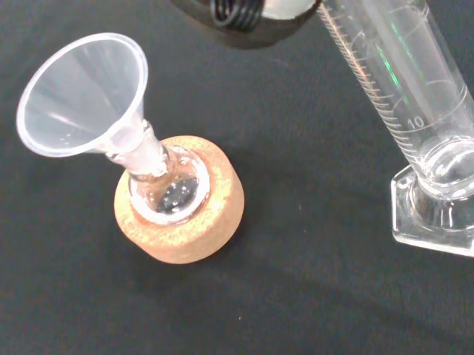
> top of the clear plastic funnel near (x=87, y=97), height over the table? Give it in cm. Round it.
13 centimetres
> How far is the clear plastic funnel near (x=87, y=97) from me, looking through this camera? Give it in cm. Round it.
22 centimetres
